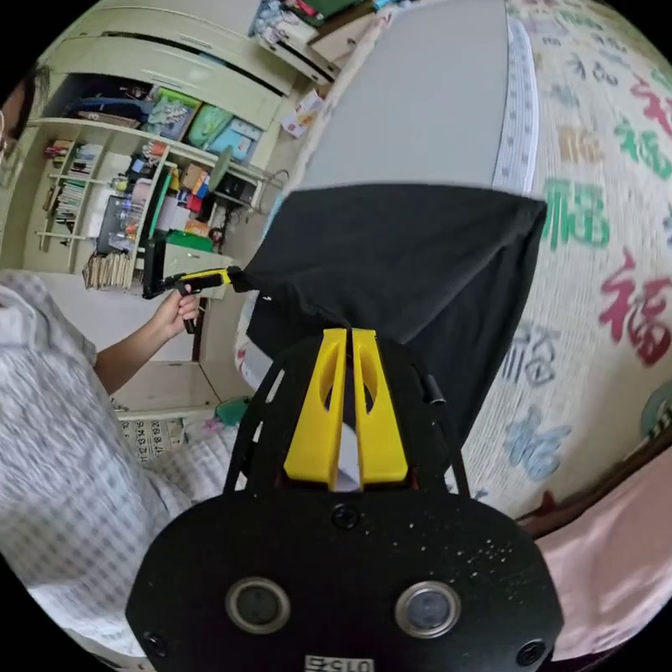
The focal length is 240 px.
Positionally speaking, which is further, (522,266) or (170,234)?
(170,234)

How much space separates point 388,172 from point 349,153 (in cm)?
17.7

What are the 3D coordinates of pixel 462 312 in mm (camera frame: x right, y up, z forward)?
(193, 36, 326)

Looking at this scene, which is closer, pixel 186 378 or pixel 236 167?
pixel 236 167

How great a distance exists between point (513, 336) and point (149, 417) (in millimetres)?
2887

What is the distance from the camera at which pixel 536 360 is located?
261 millimetres

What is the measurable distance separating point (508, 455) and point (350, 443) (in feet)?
0.98

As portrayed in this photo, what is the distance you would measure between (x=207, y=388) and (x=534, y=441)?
330.7cm

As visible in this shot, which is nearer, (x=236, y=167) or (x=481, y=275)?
(x=481, y=275)

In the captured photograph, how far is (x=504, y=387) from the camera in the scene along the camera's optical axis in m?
0.29

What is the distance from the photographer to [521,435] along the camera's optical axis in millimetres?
265

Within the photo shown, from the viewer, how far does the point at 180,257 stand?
2.15 m

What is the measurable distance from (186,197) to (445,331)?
3106mm

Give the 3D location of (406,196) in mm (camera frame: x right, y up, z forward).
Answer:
(134, 272, 401)

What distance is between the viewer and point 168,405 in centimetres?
227.6

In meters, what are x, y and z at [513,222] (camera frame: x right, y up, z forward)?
(0.265, 0.173, 0.268)

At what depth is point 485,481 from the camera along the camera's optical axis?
0.30 meters

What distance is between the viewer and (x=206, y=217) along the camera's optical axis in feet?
8.29

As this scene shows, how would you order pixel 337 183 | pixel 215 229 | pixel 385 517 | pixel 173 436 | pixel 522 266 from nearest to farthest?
pixel 385 517
pixel 522 266
pixel 337 183
pixel 173 436
pixel 215 229

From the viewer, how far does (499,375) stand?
30.1cm

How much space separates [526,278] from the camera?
27.0 centimetres

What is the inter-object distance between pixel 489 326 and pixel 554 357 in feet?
0.36

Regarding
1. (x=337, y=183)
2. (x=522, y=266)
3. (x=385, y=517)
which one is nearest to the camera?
(x=385, y=517)
